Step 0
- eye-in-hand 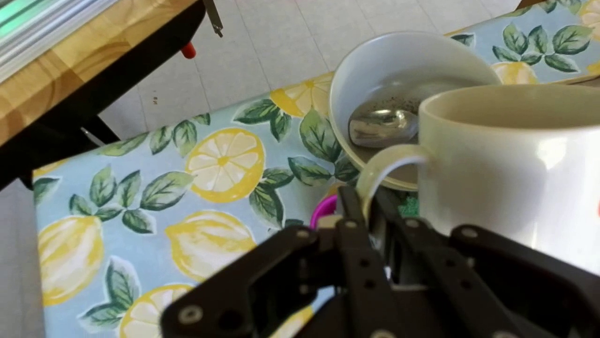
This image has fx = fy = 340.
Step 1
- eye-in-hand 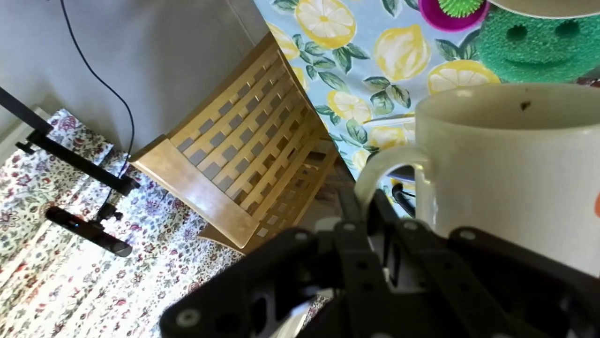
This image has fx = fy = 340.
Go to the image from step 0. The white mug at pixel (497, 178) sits 13.2 cm from the camera.
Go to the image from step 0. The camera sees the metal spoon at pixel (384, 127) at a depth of 30.6 cm.
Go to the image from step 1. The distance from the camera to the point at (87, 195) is 114.0 cm.
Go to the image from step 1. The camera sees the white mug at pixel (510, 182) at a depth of 13.3 cm.
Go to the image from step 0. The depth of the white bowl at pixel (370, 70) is 32.2 cm.
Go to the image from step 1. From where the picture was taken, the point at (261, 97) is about 97.6 cm away.
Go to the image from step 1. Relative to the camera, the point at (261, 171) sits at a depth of 102.1 cm.
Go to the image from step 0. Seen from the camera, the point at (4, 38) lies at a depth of 34.4 cm.
